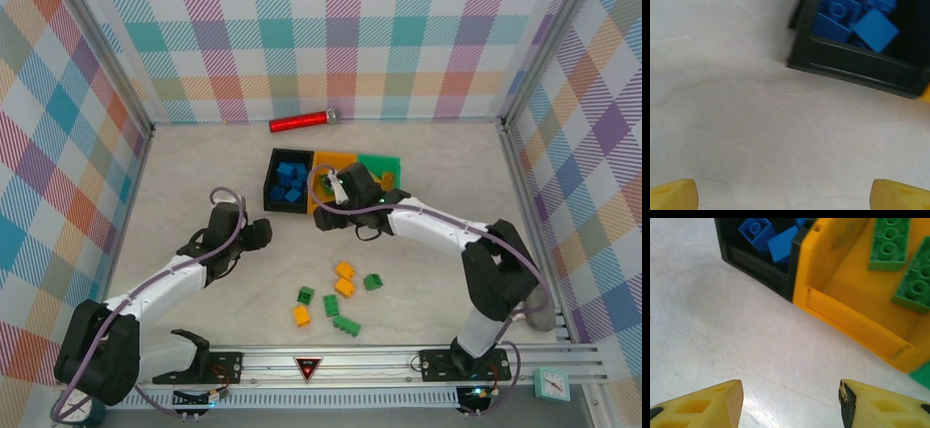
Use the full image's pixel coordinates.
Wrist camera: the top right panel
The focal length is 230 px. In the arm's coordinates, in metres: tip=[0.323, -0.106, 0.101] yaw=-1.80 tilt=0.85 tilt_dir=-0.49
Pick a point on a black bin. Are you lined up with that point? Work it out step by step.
Black bin: pixel (856, 69)
Spot straight below the gripper: (752, 192)
Offset right in the picture ≈ 0.071 m
Offset up in the picture ≈ 0.088 m
Picture right, in the arm's axes = (cos(yaw), sin(yaw)) = (cos(-1.80), sin(-1.80)) = (-0.227, -0.974)
Picture up, in the arm's axes = (-sin(yaw), cos(yaw)) = (0.974, -0.227)
Move = offset right × picture right + offset up × picture up = 0.071 × (-0.227, -0.974) + 0.088 × (0.974, -0.227) = (0.070, -0.089) m
Goal = tip + move = (0.323, -0.106) + (0.070, -0.089) = (0.393, -0.195) m
Length of the move = √(0.070² + (-0.089)²) = 0.113 m
Lined up (within 0.02 m)? 0.113 ≥ 0.02, so no
